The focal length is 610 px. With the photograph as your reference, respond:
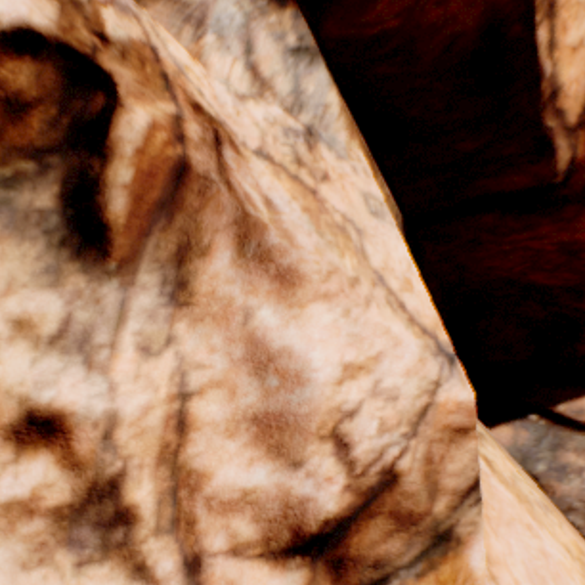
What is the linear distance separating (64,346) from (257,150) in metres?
2.39

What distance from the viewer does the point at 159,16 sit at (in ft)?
19.0

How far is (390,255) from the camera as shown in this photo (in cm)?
583

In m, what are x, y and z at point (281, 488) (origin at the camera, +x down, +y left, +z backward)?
(1.61, 0.10, -4.82)

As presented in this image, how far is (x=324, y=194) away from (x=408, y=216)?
263cm

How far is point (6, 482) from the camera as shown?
3951 millimetres

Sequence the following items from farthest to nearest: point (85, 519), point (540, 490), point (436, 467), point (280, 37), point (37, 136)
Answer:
point (540, 490), point (280, 37), point (436, 467), point (85, 519), point (37, 136)

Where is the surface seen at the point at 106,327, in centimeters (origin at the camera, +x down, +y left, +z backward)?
(27, 136, -429)

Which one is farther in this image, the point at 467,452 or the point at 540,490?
the point at 540,490

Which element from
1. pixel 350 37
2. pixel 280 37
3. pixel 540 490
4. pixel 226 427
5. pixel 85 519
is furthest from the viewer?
pixel 540 490

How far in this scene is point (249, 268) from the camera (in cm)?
480

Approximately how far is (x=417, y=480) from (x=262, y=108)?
3.59m

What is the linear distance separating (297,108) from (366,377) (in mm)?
2603

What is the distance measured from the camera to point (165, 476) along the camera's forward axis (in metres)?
4.42

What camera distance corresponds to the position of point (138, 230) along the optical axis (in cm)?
431

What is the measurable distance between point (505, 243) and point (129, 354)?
5.34 metres

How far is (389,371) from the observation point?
5.30 meters

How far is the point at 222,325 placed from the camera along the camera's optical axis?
4.68 meters

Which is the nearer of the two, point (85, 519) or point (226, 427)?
point (85, 519)

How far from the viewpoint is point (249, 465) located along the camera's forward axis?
4.71m

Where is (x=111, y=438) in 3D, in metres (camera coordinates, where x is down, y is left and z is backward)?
(1.08, 1.34, -4.26)

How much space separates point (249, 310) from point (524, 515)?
4309 mm
